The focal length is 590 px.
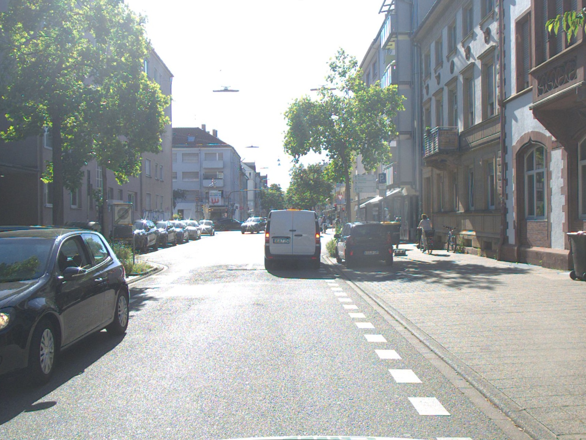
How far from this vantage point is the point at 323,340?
7.72 metres

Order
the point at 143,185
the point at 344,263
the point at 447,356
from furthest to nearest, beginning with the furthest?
the point at 143,185 → the point at 344,263 → the point at 447,356

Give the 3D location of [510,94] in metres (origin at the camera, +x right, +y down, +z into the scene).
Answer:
(7.28, -3.99, 19.69)

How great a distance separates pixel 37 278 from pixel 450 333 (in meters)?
5.26

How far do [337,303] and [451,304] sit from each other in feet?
7.02

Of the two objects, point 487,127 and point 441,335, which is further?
point 487,127

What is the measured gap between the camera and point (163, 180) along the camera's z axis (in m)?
57.1

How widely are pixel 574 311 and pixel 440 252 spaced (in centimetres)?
1558

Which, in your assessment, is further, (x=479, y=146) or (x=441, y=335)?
(x=479, y=146)

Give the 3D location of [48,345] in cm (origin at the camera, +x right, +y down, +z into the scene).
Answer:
(-239, 117, 580)

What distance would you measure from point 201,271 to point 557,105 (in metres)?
11.4

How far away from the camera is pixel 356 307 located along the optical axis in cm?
1087

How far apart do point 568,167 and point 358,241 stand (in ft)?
22.9

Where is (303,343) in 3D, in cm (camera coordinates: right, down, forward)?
(14, 149, 751)

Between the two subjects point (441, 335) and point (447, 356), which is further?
point (441, 335)

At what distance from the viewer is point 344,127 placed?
25.6m

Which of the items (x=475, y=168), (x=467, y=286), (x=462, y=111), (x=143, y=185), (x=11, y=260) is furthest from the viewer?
(x=143, y=185)

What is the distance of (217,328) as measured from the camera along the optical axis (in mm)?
8656

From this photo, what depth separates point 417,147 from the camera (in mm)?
33719

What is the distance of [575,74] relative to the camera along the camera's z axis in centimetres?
1378

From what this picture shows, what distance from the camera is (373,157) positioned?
2533 cm

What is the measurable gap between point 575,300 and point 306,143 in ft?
64.6

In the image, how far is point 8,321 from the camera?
5329 millimetres
